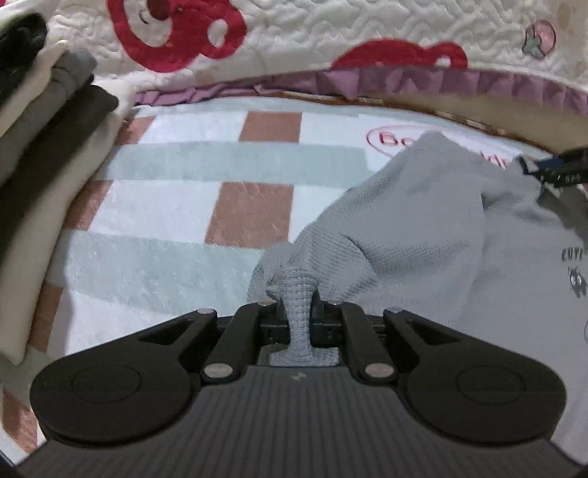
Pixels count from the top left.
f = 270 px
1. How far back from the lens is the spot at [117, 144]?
28.7 cm
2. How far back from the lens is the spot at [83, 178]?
24.5 cm
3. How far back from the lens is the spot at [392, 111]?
33.5 cm
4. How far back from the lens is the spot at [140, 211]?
22.5 cm
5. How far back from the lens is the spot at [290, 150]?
27.2 cm
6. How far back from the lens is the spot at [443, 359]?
6.2 cm
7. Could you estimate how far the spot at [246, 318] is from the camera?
9.1 cm
